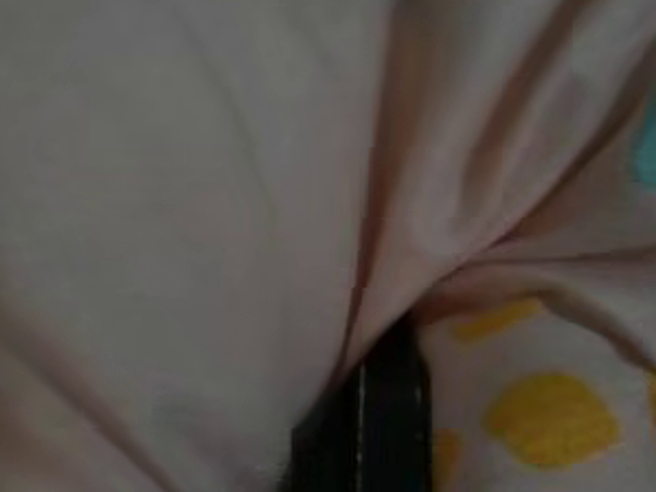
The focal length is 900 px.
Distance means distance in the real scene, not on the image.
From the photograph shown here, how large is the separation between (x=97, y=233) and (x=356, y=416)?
0.03m

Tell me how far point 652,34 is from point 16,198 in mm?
71

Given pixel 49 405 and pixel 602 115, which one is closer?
pixel 49 405

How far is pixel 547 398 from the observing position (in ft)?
0.24

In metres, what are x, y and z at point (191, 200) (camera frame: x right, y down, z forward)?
(-0.011, -0.004, 0.076)

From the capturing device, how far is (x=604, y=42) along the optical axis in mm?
97

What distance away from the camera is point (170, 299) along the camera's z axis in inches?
2.85

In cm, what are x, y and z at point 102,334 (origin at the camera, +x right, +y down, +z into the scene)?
(-1.7, 0.7, 6.8)

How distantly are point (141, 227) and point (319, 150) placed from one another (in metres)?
0.02

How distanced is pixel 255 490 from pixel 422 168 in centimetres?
3.5

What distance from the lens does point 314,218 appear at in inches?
3.44

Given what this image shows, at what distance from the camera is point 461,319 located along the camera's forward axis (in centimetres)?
8.5

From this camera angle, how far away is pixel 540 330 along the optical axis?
79 mm

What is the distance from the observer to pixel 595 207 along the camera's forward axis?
92mm

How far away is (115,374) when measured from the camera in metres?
0.07

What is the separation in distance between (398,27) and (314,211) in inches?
0.99

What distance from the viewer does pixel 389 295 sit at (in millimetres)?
86

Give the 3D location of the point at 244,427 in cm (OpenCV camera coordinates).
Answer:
(-0.7, 1.5, 7.6)

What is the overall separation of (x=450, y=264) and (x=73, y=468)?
0.136ft

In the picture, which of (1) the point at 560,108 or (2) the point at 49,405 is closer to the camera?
(2) the point at 49,405
